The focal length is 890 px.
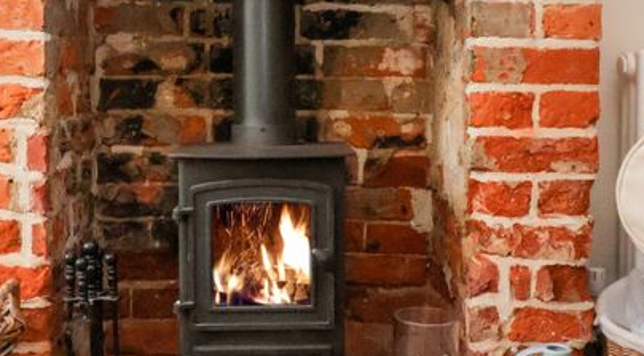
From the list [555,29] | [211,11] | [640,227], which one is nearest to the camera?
[640,227]

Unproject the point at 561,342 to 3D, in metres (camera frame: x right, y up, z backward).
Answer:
(0.52, -0.36, -1.94)

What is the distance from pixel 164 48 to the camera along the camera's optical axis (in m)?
2.39

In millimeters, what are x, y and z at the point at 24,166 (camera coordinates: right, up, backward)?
(-623, 24, -1870)

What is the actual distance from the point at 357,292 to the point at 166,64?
814mm

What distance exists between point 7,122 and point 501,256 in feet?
3.55

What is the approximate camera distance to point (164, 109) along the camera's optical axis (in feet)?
7.87

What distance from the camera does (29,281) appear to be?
74.4 inches

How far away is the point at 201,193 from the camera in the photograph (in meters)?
1.88

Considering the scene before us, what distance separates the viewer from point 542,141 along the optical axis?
1883 millimetres

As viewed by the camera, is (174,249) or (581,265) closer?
(581,265)

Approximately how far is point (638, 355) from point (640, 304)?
18cm

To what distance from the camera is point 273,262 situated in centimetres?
199

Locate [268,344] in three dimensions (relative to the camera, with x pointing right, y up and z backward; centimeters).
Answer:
(-12, -36, -194)

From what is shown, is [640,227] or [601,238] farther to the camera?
[601,238]

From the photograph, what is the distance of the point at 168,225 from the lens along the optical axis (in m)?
2.44

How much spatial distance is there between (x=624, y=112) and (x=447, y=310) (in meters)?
0.80

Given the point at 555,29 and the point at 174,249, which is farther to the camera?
the point at 174,249

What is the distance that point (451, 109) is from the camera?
2.11 m

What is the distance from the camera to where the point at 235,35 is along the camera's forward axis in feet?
6.65

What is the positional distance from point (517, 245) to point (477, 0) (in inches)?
20.8

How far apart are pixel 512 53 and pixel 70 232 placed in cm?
111

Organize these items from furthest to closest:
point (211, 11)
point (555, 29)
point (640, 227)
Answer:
point (211, 11) → point (555, 29) → point (640, 227)
